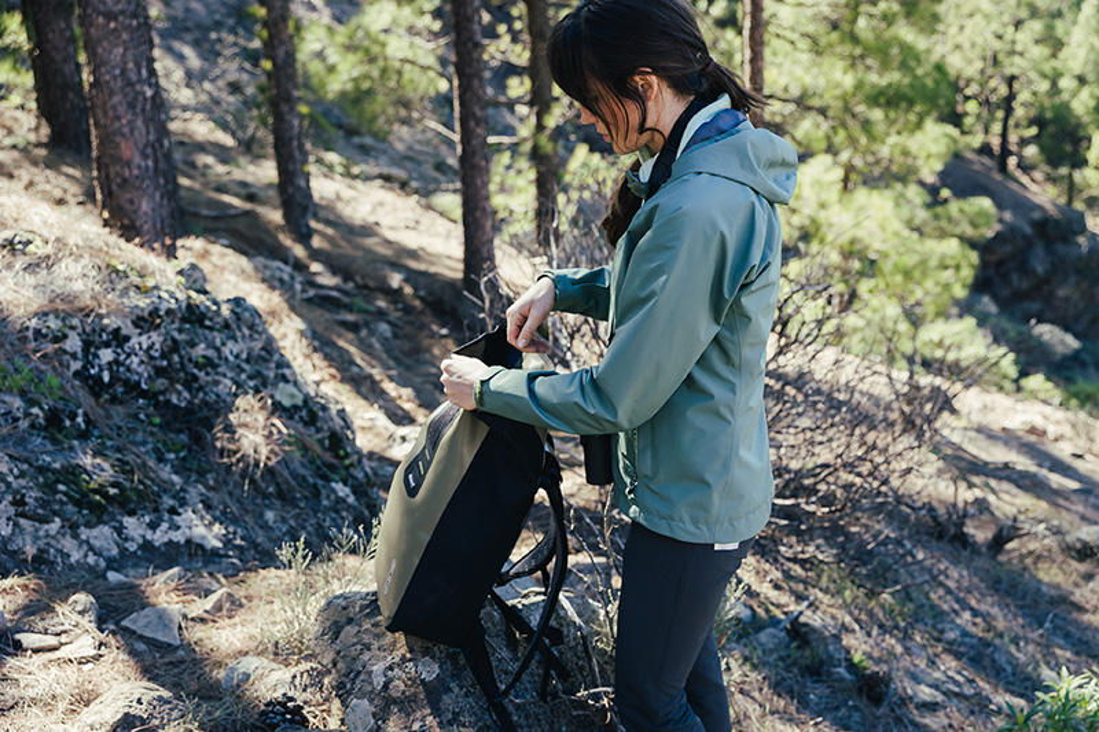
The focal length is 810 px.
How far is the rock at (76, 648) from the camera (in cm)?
246.5
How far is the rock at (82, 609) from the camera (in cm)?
259.8
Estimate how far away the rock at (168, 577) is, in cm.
296.3
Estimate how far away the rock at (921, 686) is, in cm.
411.3
